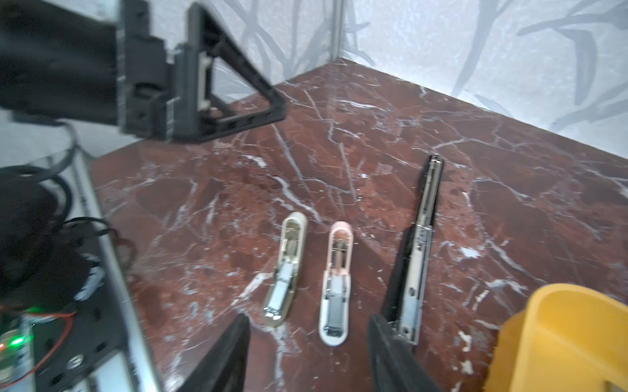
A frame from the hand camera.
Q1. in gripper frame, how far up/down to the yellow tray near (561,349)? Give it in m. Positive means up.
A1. -0.128

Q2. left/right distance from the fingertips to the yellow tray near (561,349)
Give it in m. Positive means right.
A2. 0.246

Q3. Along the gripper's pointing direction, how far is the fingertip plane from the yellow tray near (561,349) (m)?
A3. 0.064

